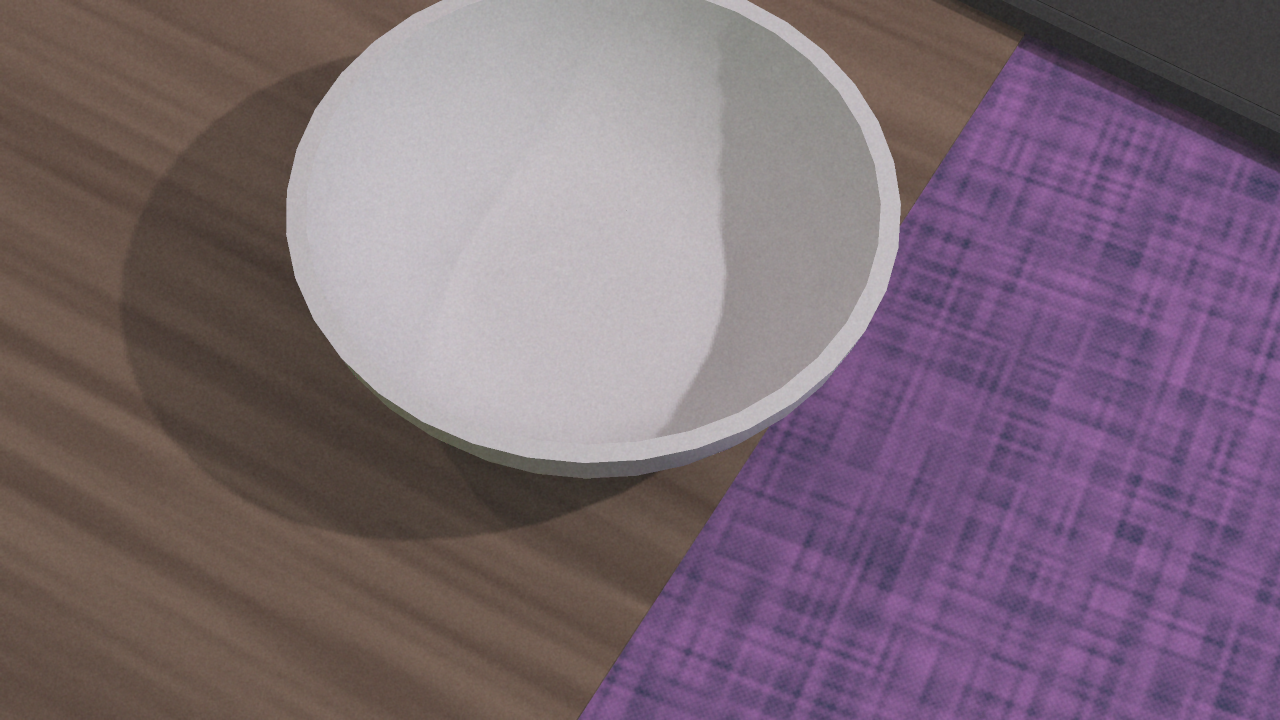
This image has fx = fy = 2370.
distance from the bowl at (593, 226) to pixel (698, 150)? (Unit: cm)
approx. 2.2cm

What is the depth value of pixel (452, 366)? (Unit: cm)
approx. 36.6cm

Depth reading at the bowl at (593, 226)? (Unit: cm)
approx. 38.3cm

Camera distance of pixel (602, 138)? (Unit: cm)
approx. 38.9cm

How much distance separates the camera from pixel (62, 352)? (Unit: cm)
approx. 37.3cm

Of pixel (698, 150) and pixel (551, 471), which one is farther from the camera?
pixel (698, 150)

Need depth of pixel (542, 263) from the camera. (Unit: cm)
approx. 37.8cm

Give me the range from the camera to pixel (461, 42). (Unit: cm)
approx. 37.8cm

